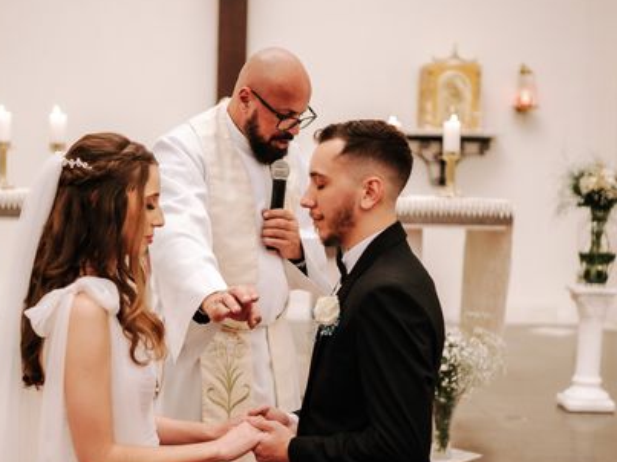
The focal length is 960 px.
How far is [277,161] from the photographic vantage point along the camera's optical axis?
11.7 feet

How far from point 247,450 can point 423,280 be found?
555 mm

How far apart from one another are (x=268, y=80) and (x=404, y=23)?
5938 millimetres

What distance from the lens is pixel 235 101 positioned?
3.56m

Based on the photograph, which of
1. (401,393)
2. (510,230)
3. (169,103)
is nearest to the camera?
(401,393)

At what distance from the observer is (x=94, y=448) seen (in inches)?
78.2

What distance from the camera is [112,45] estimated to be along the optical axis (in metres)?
8.69

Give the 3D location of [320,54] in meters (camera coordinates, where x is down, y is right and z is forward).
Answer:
(-1.61, 0.11, 8.85)

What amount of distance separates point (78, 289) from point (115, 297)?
0.08m

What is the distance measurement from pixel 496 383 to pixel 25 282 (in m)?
4.69

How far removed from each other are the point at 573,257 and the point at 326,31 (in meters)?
3.12

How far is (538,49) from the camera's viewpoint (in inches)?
358

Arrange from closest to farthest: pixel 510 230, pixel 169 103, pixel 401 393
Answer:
pixel 401 393
pixel 510 230
pixel 169 103

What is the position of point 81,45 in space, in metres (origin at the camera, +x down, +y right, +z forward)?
(-1.69, -2.06, 8.67)

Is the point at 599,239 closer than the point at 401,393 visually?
No

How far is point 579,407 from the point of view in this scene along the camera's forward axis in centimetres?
559

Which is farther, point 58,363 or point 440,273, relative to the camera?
point 440,273

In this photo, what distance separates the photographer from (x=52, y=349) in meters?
2.00

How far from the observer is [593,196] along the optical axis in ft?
19.1

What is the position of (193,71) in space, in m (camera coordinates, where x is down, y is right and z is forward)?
(-1.46, -1.05, 8.76)

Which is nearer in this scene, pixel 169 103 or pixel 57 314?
pixel 57 314

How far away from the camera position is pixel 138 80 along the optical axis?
8.71 metres

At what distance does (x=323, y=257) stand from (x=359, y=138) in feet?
4.85
